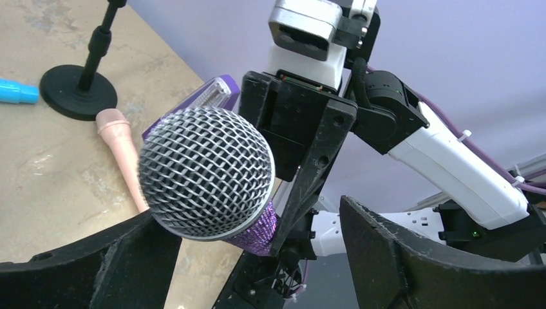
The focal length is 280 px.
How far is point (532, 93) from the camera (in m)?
0.507
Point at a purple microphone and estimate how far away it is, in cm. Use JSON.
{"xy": [207, 163], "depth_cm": 8.7}
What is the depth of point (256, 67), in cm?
67.7
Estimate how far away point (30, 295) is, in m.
0.053
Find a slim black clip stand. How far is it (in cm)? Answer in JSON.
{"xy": [76, 90], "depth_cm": 45.8}
